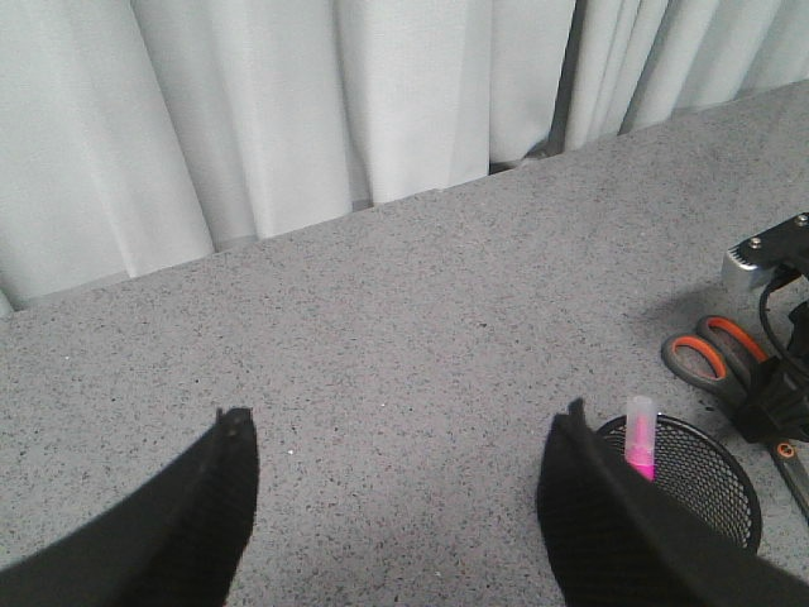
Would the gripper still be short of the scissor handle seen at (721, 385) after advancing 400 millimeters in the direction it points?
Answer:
No
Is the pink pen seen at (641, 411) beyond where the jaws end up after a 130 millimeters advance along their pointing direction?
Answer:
Yes
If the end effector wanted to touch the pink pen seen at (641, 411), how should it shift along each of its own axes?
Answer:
Right: 130 millimeters, down: 113 millimeters, forward: 191 millimeters
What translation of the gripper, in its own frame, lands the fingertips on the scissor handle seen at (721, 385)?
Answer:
Right: 243 millimeters, down: 170 millimeters, forward: 315 millimeters
